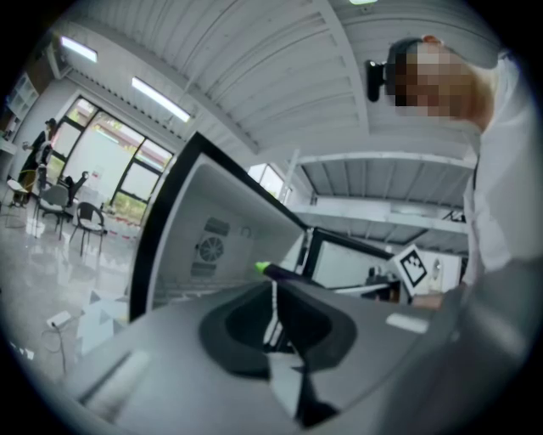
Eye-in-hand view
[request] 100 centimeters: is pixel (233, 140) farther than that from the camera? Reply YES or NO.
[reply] YES
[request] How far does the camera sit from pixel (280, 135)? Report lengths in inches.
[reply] 77.0 inches
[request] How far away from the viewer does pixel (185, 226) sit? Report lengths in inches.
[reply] 12.2 inches
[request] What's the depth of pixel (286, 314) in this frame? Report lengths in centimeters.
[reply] 8.9 centimeters
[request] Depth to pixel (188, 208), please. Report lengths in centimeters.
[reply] 31.1 centimeters
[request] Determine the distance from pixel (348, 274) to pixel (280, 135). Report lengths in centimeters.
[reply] 223.9 centimeters
